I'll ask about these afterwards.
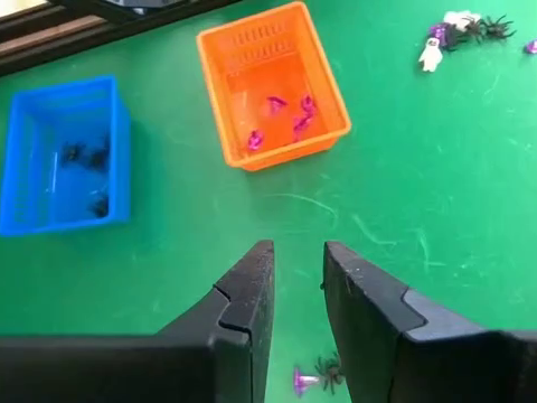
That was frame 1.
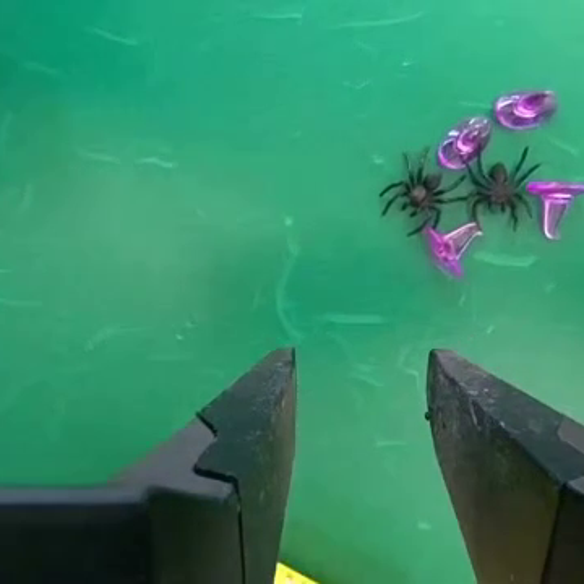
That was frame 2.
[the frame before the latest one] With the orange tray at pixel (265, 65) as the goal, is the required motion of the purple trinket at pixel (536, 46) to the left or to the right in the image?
Left
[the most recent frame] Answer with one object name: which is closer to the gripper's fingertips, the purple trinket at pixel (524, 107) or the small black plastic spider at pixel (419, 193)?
The small black plastic spider
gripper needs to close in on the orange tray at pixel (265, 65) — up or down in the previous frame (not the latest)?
Up
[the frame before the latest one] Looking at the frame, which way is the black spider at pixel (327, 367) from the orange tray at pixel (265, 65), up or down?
Down
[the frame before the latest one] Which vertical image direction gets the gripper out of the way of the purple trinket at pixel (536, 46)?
Down
